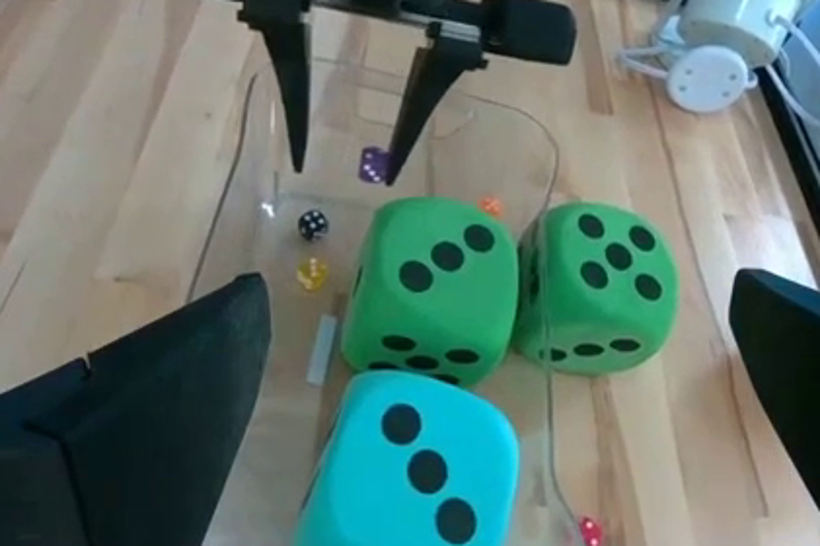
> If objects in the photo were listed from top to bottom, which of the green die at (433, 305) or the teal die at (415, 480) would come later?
the teal die
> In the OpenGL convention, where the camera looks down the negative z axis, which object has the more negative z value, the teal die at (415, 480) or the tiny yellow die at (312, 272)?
the tiny yellow die
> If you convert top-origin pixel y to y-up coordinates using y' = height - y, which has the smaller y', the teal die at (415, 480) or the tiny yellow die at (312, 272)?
the teal die
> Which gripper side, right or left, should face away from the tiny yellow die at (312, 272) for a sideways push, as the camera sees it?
right
